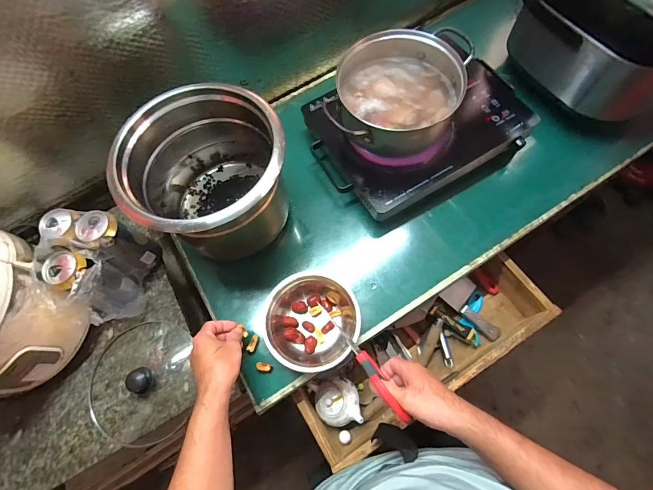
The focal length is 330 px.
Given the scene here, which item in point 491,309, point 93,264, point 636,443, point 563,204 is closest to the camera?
point 93,264

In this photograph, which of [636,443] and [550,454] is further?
[636,443]

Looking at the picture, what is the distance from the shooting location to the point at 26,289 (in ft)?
1.700

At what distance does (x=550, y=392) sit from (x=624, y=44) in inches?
50.42

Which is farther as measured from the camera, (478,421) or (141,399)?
(141,399)

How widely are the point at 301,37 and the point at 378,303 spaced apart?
61.8 centimetres

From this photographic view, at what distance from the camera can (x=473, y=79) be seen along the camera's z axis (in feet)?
2.466

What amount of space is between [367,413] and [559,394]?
1.131m

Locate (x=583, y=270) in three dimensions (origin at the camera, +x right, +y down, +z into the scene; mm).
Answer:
(1168, 118, 1516)

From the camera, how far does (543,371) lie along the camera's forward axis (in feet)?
4.534

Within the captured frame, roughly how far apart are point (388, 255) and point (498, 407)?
1.046 m

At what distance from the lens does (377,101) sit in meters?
0.634

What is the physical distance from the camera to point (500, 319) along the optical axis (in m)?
0.767

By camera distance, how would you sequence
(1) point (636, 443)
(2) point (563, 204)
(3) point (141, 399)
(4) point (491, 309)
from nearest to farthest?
(3) point (141, 399), (2) point (563, 204), (4) point (491, 309), (1) point (636, 443)

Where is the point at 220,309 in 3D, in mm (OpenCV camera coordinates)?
(-201, 121, 633)

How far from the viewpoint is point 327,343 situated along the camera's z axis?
1.971 ft

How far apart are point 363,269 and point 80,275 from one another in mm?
479

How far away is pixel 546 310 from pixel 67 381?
3.116 ft

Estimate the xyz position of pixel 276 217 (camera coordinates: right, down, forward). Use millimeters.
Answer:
(-99, -53, 654)

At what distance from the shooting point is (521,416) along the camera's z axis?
51.17 inches

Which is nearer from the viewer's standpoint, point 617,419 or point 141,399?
point 141,399

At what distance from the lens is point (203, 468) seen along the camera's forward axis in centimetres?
37.0

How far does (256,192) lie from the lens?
20.38 inches
